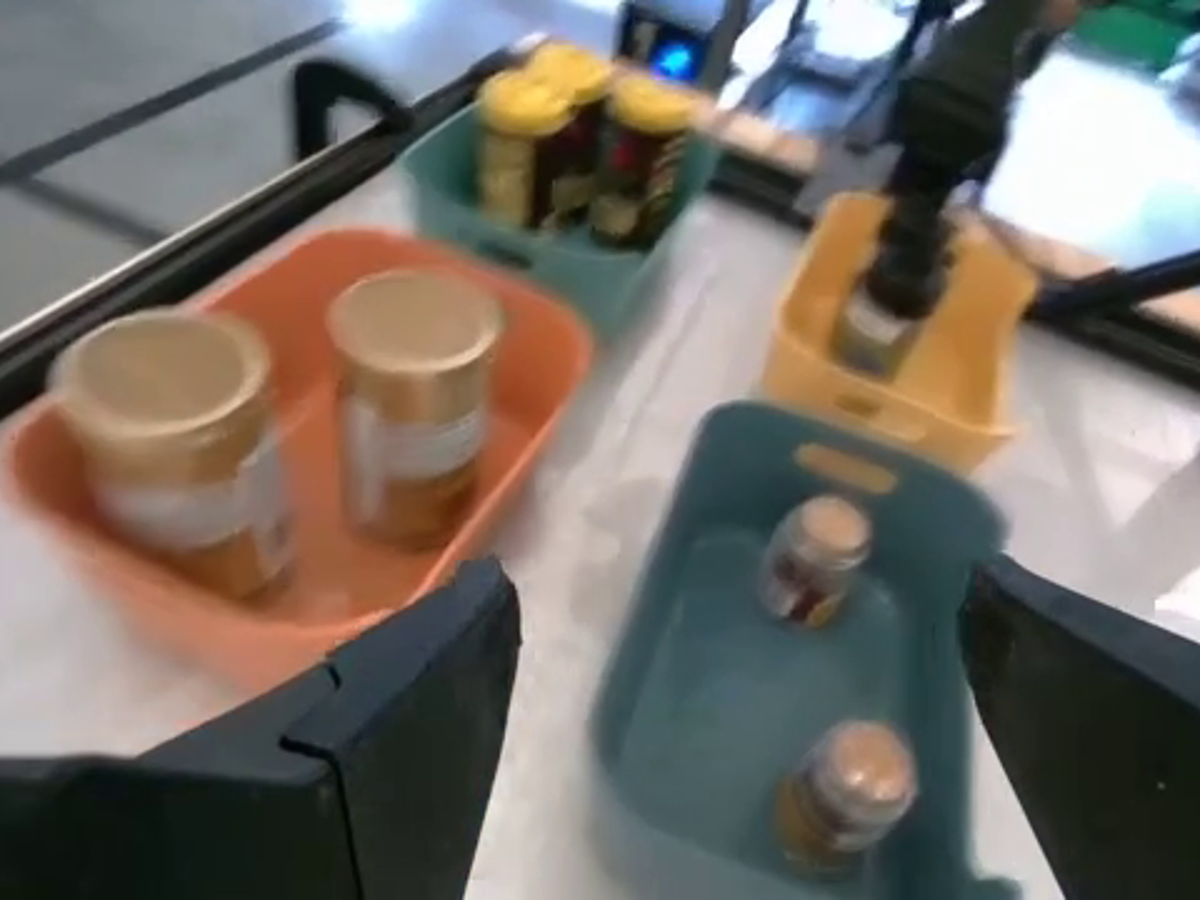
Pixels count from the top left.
Q: Does nudging the lid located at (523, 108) on its left side, as the camera sees it, move it farther or closer, relative to the yellow-lidded spice jar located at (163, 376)?
A: farther
Q: If a waterline drawn on the image rose steadily from its bottom edge, which of the yellow-lidded spice jar or the lid would it reach last?
A: the lid
Q: A caption banner slides in from one edge of the photo. From which edge, bottom or top, must it come to cover the yellow-lidded spice jar before the lid?
A: bottom
Q: If a zoomed-in crop is centered on the lid and I want it on the yellow-lidded spice jar instead, which way do I slide the crop, left or right?
A: left
